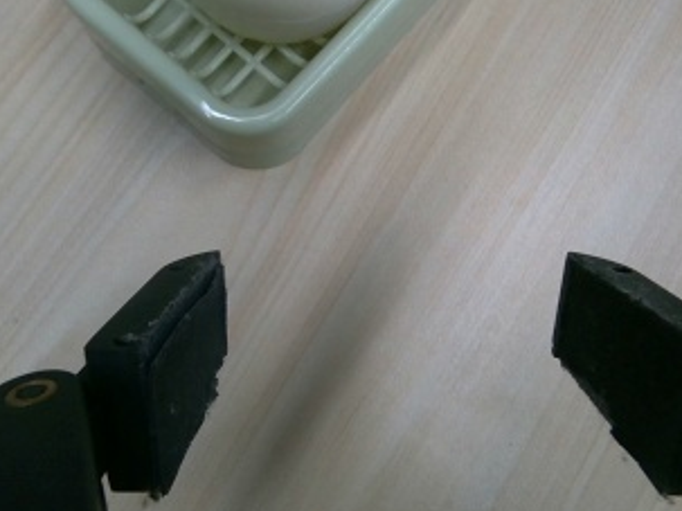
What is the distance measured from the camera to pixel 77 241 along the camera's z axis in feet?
0.53

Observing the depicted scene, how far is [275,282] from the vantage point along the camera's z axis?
0.17m

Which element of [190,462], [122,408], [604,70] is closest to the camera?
[122,408]

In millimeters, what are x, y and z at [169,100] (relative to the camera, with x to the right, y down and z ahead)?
(-51, -46, 145)

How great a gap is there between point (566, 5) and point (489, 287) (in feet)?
0.36

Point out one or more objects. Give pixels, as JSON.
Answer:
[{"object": "soap dish", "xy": [244, 102]}]

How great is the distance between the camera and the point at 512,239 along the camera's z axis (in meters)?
0.17

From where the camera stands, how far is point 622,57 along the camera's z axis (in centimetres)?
18.1

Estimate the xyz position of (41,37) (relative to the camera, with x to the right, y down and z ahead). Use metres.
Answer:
(-0.101, -0.074, 0.165)

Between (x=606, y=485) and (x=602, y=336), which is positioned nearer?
(x=602, y=336)

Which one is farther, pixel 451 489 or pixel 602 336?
pixel 451 489

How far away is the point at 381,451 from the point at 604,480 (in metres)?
0.08

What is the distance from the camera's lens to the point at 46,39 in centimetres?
16.5

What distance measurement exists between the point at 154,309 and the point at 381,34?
0.11 meters

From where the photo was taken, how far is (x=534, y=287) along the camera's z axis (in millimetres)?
172

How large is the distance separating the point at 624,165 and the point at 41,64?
20.8 cm

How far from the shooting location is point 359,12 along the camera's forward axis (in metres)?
0.14

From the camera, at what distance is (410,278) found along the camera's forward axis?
168 mm
